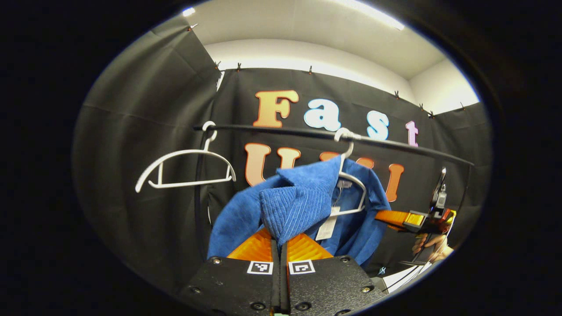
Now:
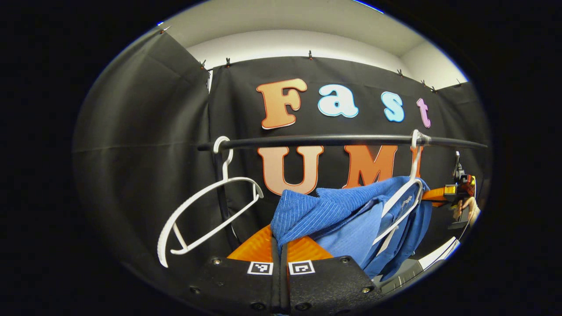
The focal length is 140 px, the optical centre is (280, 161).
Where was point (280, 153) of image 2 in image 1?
[263, 152]
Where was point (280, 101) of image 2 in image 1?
[272, 108]
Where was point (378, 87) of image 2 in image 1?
[367, 106]
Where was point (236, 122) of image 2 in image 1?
[233, 120]
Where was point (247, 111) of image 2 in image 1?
[244, 112]
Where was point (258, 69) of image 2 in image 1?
[262, 77]
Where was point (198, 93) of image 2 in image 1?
[207, 89]
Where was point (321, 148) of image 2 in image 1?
[298, 153]
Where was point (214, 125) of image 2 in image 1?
[214, 120]
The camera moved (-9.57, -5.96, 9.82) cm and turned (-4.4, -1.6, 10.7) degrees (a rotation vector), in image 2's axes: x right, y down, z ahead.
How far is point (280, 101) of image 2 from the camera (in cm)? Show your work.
Match in image 1: (272, 108)
Lens distortion: too large to triangulate
Depth ≈ 66.1 cm
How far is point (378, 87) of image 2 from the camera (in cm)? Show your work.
Match in image 1: (367, 106)
Lens distortion: too large to triangulate
Depth ≈ 58.3 cm
